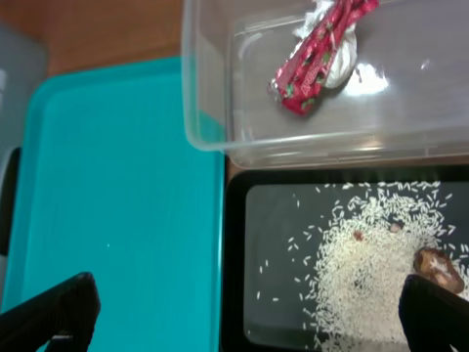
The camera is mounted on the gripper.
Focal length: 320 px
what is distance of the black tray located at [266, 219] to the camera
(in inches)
about 13.5 inches
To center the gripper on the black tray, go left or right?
right
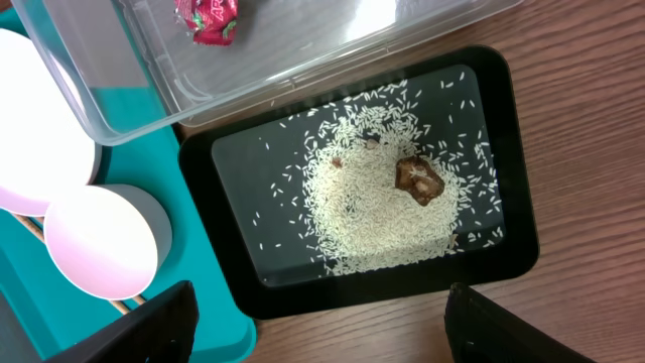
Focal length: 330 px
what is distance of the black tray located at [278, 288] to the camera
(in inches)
about 13.7 inches
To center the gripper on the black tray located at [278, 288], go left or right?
left
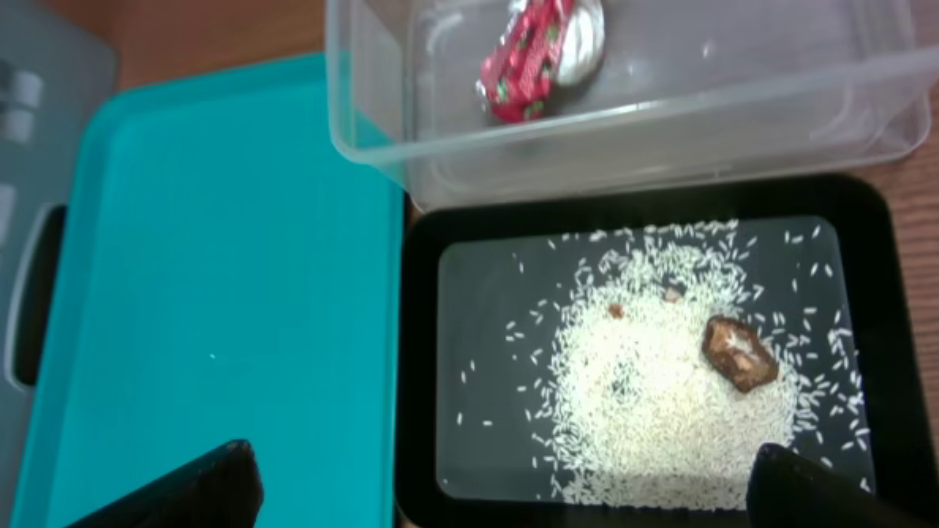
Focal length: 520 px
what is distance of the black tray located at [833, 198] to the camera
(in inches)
about 11.3 inches
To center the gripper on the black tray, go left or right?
right
